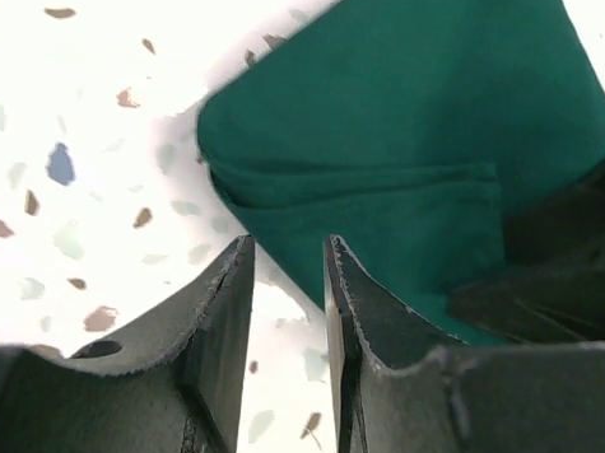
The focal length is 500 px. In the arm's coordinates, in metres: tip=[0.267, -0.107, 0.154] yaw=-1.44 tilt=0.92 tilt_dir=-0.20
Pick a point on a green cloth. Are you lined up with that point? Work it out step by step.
Green cloth: at (438, 103)
Spot straight below the gripper: (200, 204)
Error right in the image ≈ 0.131 m
Error up in the image ≈ 0.059 m
Image right, in the arm's axes = (cos(yaw), sin(yaw)) = (cos(-1.44), sin(-1.44)) = (0.130, -0.991)
Image up, in the arm's axes = (-sin(yaw), cos(yaw)) = (0.991, 0.130)
Move = error right × image right + error up × image up = 0.131 × (0.130, -0.991) + 0.059 × (0.991, 0.130) = (0.075, -0.122) m
New position = tip + move = (0.267, -0.107) + (0.075, -0.122) = (0.342, -0.229) m
Length of the move = √(0.075² + (-0.122)²) = 0.143 m
Lined up (within 0.02 m)? 0.143 ≥ 0.02, so no
